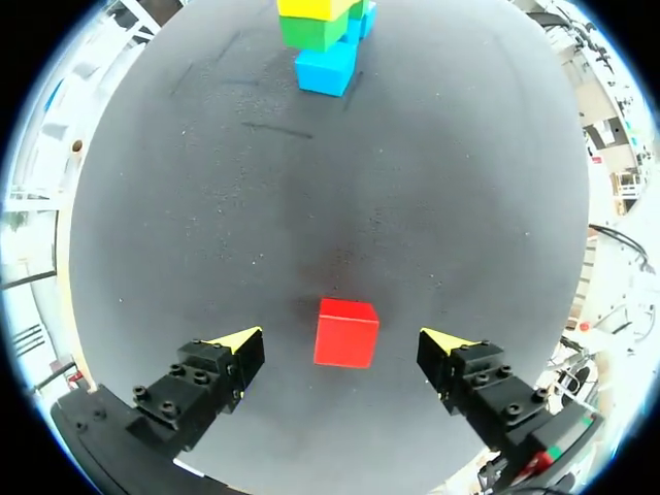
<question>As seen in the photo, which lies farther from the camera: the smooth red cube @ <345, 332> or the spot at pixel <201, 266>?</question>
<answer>The spot at pixel <201, 266>.</answer>
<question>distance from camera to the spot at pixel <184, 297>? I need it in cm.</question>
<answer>12.7cm.</answer>
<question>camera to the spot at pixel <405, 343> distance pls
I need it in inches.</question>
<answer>5.3in.</answer>
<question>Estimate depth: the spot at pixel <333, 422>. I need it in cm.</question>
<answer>14.0cm.</answer>
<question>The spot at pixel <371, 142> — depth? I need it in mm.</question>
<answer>124mm.</answer>
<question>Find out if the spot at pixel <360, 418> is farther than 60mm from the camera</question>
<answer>Yes.</answer>
